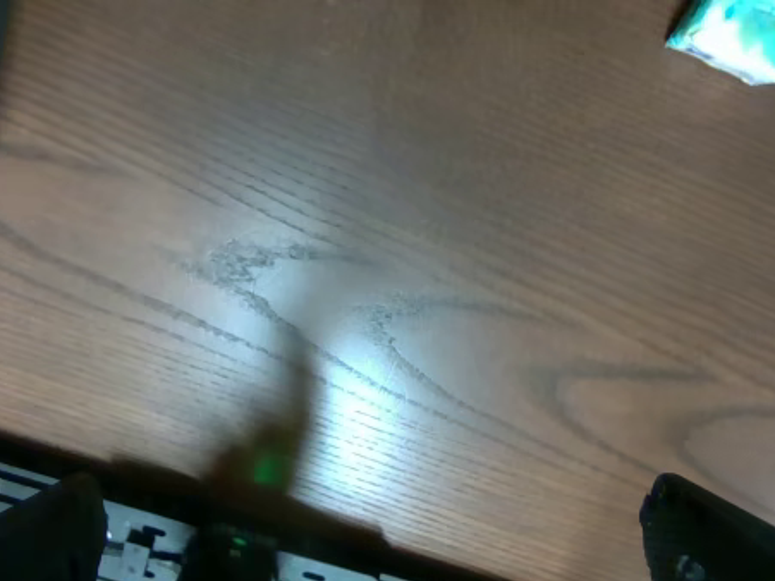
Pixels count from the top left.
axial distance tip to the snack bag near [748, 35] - 20.1 cm.
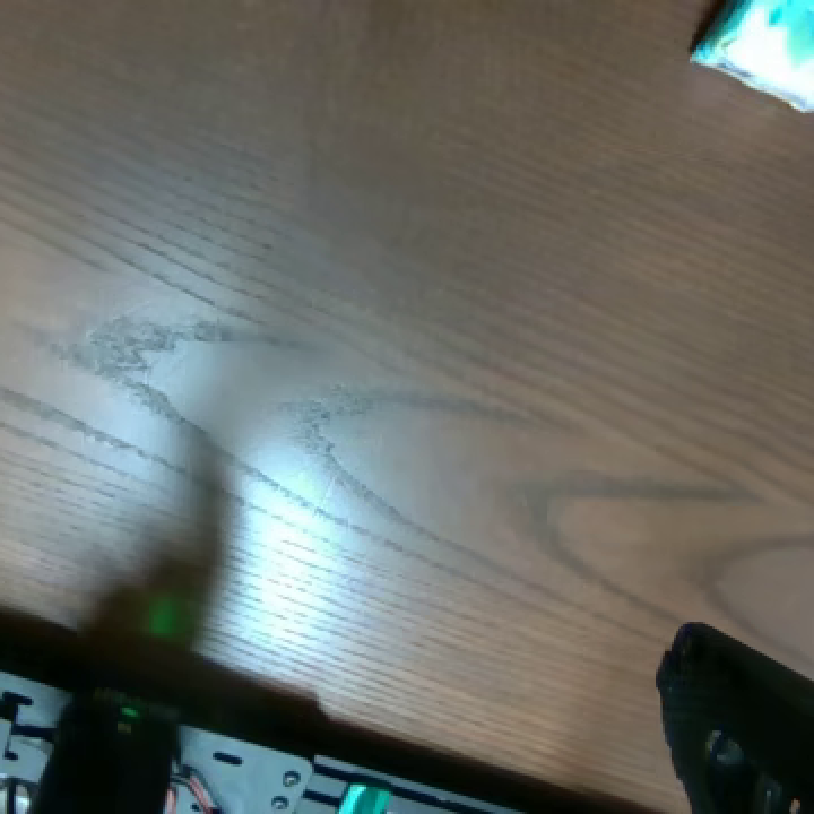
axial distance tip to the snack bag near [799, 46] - 20.0 cm.
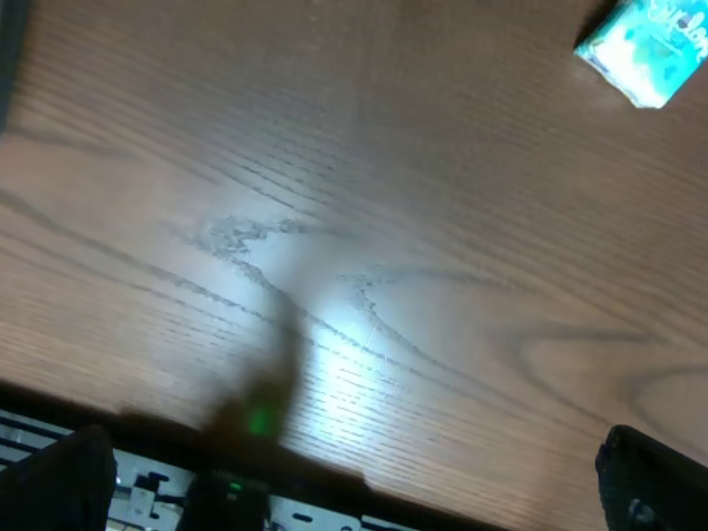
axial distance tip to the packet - 20.2 cm.
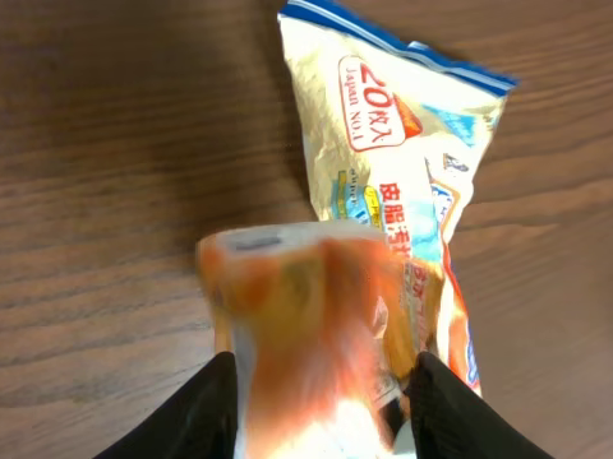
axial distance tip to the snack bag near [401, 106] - 8.9 cm.
